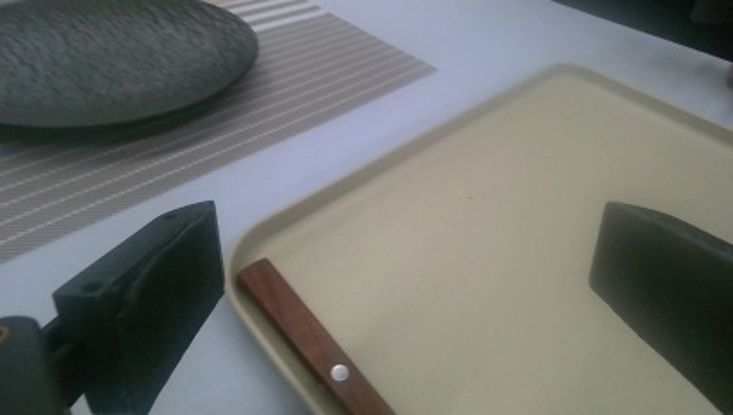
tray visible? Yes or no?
yes
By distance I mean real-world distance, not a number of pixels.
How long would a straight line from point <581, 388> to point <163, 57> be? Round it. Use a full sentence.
The distance from point <581, 388> to point <163, 57> is 34 cm.
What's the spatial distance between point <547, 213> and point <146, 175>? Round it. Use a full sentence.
The segment joining point <547, 213> and point <146, 175> has a length of 24 cm.
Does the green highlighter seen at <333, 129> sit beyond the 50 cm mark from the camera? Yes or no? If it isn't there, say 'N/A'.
N/A
